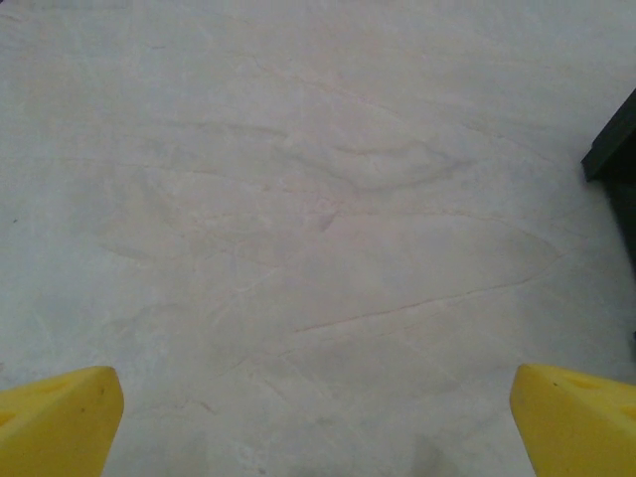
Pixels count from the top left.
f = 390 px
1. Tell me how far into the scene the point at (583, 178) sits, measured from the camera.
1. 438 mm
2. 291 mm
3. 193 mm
3.
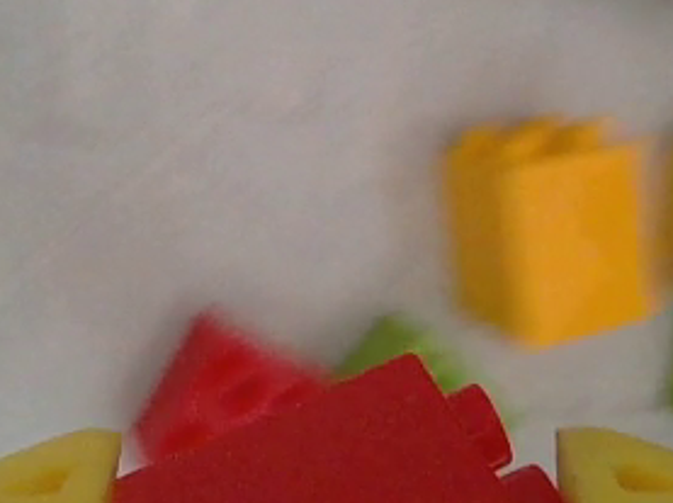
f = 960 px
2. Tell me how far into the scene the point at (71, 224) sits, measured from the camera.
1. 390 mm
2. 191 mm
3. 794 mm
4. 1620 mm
2.
